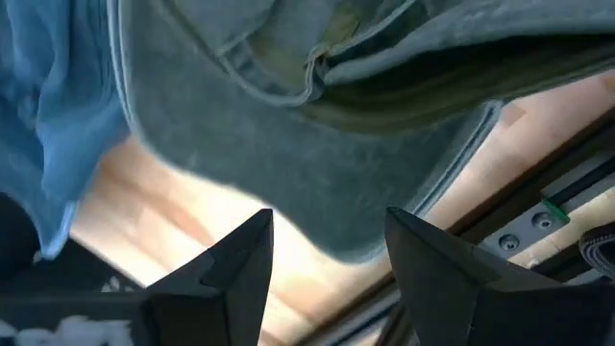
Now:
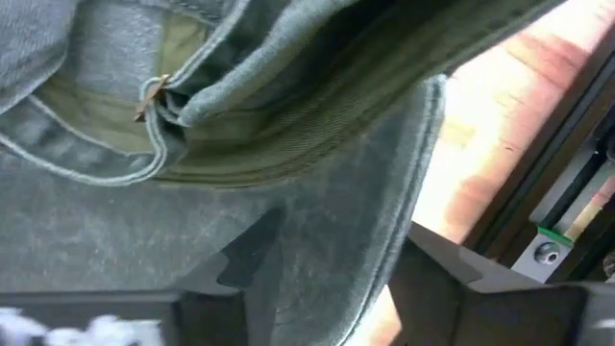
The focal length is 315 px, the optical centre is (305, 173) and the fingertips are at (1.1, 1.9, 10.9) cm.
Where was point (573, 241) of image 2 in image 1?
[571, 220]
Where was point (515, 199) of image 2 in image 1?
[539, 178]
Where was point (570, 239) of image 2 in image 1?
[569, 218]
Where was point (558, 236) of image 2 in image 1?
[560, 212]
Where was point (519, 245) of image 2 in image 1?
[523, 208]
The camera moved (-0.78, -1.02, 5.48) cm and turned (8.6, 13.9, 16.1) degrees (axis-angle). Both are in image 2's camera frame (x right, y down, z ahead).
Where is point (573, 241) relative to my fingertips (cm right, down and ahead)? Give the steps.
Same point in image 1: (571, 220)
Lens distortion: small
Corrected for the turn = (571, 220) rotated by (-8.6, -13.9, -16.1) degrees = (472, 202)
Disparity in x = 472 - 573 = -101 px
Pixels from centre = 472 - 305 = 167 px
Depth = (focal length * move right - pixels from centre * move ahead) / disparity = (315 * (-0.78) - 167 * 5.48) / (-101) = (-245.7 - 915.16) / (-101) = -1160.86 / (-101) = 11.5 cm
Right of the camera = (x - centre x) * depth / focal length = (573 - 305) * 11.5 / 315 = 9.8 cm
Down from the camera = (y - centre y) * depth / focal length = (241 - 173) * 11.5 / 315 = 2.5 cm
Offset = (right, down, depth) - fingertips = (9.8, 2.5, 11.5) - (1.1, 1.9, 10.9) = (8.7, 0.6, 0.6) cm
Between the fingers? no
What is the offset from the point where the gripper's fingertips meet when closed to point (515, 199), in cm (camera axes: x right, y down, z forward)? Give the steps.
Same point in image 1: (539, 178)
Lens distortion: small
Corrected for the turn = (539, 178) rotated by (-8.6, -13.9, -16.1) degrees = (437, 174)
Disparity in x = 437 - 515 = -78 px
Pixels from centre = 437 - 305 = 132 px
Depth = (focal length * move right - pixels from centre * move ahead) / disparity = (315 * (-0.78) - 132 * 5.48) / (-78) = (-245.7 - 723.36) / (-78) = -969.06 / (-78) = 12.4 cm
Right of the camera = (x - centre x) * depth / focal length = (515 - 305) * 12.4 / 315 = 8.3 cm
Down from the camera = (y - centre y) * depth / focal length = (199 - 173) * 12.4 / 315 = 1.0 cm
Offset = (right, down, depth) - fingertips = (8.3, 1.0, 12.4) - (1.1, 1.9, 10.9) = (7.2, -0.9, 1.5) cm
Between the fingers? no
